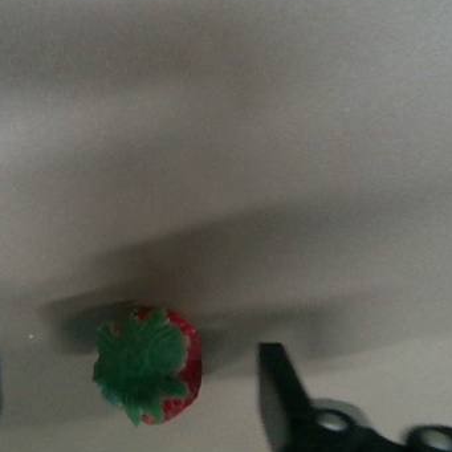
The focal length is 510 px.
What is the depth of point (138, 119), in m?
0.13
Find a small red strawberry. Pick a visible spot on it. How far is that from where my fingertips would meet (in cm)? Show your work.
Where the fingertips would meet: at (128, 359), depth ≈ 16.4 cm
Small red strawberry: at (149, 369), depth ≈ 14.7 cm
Forward = object depth − fingertip depth = 14.7 − 16.4 = -1.7 cm
Right of the fingertips ≈ 0.7 cm
Down from the fingertips ≈ -0.4 cm
Straight-line distance = √(forward² + right² + down²) = √((-1.7)² + 0.7² + (-0.4)²) = 1.9 cm
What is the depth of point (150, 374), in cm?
14.7
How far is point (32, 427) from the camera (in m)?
0.18
